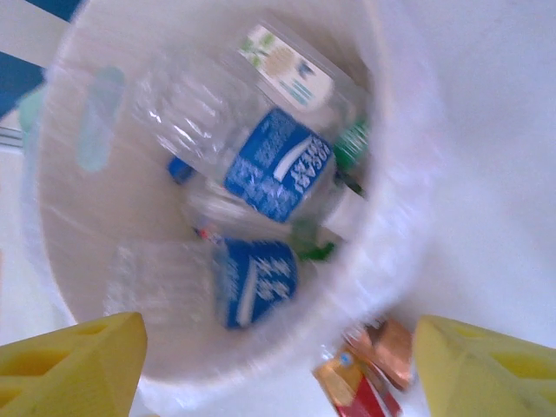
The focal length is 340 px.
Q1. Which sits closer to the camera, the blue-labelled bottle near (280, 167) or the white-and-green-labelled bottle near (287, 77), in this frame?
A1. the blue-labelled bottle

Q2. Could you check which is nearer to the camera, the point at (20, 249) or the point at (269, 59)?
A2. the point at (269, 59)

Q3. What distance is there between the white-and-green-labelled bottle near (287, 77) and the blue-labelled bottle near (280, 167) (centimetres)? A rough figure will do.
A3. 8 cm

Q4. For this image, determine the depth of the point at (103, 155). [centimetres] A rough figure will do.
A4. 29 cm

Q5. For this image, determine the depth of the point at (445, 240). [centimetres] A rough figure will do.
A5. 38 cm

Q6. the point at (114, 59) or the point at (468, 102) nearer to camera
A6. the point at (114, 59)

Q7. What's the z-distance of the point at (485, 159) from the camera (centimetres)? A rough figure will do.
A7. 36 cm

